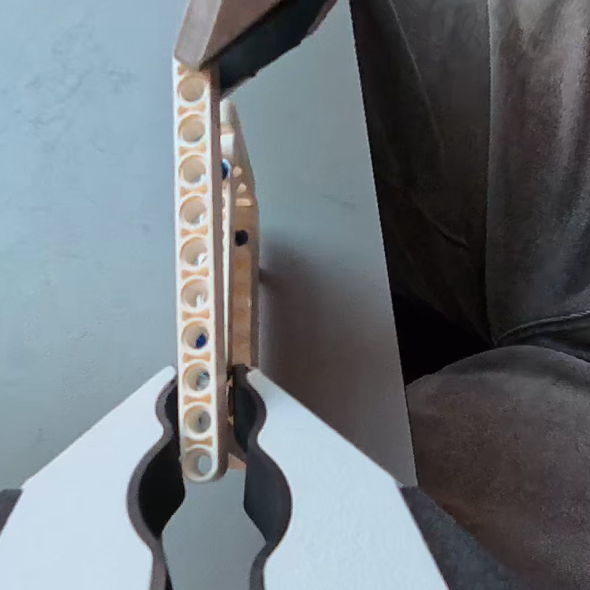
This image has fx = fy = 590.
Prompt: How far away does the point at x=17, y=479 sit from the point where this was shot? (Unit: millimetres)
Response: 169 mm

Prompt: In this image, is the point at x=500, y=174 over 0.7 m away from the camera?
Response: No

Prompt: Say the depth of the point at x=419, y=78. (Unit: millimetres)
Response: 365 mm

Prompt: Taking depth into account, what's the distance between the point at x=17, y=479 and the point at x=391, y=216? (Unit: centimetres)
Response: 29.5 cm

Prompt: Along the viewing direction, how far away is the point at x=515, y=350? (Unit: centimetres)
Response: 38.9 cm

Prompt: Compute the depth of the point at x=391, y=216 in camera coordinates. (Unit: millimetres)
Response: 405 mm

